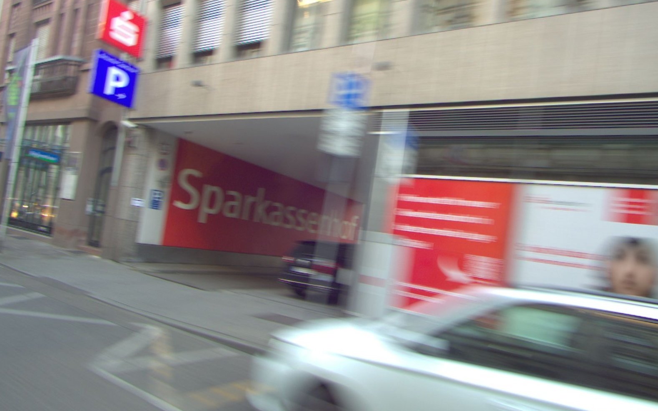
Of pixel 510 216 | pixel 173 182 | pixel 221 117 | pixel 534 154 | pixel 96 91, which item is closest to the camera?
pixel 510 216

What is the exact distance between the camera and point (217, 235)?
602 inches

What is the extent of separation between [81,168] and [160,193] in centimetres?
278

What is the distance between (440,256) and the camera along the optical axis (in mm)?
7168

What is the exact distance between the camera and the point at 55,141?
15366 mm

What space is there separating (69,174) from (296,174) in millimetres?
7991

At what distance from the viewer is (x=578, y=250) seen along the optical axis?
605cm

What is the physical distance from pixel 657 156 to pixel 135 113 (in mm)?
12884

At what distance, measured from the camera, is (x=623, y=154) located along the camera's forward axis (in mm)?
6919

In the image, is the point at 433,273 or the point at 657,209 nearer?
the point at 657,209

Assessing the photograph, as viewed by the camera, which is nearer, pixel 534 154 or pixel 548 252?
pixel 548 252

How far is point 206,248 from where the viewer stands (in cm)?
1499

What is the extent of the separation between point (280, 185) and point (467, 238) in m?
12.1

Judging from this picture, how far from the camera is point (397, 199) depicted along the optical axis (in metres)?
7.76

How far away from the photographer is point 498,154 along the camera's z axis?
8.17 metres

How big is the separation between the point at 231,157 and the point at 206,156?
1.19 metres

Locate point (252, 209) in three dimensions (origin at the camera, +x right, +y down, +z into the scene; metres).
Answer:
(-3.09, 0.18, 16.80)

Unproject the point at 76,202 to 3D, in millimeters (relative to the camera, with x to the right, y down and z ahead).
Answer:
(-8142, -68, 13583)

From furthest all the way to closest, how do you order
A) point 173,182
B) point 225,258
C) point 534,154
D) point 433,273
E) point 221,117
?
point 225,258 > point 173,182 > point 221,117 > point 534,154 > point 433,273

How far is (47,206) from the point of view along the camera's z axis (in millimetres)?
15768

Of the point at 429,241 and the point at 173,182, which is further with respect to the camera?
the point at 173,182

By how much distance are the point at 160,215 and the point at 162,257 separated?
132cm

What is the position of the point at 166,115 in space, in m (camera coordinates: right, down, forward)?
(-4.54, -2.42, 11.85)
